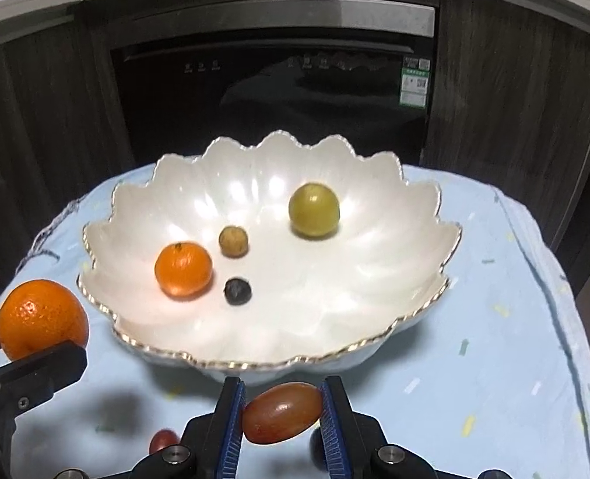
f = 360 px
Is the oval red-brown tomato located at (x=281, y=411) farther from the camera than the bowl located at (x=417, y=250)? no
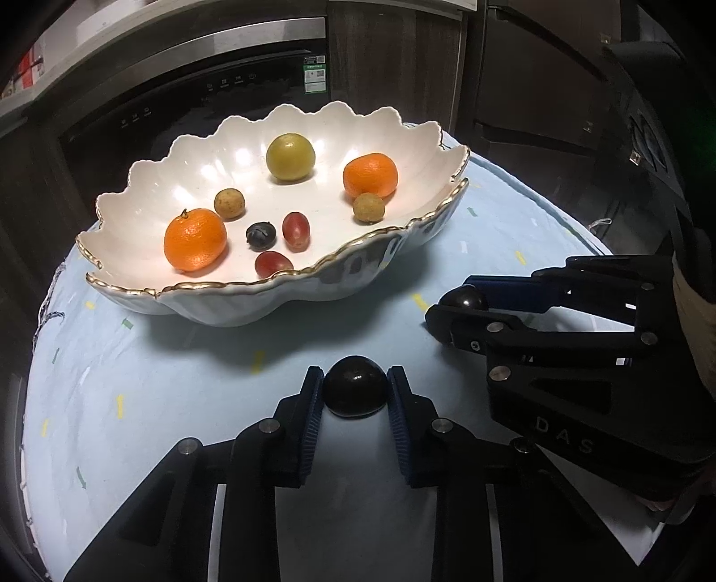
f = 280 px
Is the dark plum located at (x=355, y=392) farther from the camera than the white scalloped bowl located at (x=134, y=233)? no
